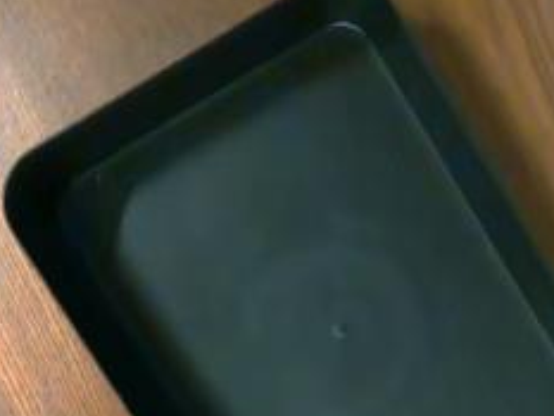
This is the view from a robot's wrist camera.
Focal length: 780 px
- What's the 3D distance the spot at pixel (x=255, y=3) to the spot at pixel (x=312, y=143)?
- approx. 7.0 centimeters
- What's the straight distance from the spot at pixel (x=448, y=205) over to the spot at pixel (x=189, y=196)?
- approx. 12.2 centimeters
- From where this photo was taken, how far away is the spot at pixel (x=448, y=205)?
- approx. 36.4 centimeters
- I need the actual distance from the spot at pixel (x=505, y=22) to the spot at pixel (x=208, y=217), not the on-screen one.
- approx. 16.9 centimeters
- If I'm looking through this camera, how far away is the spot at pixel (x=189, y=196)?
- approx. 37.4 centimeters
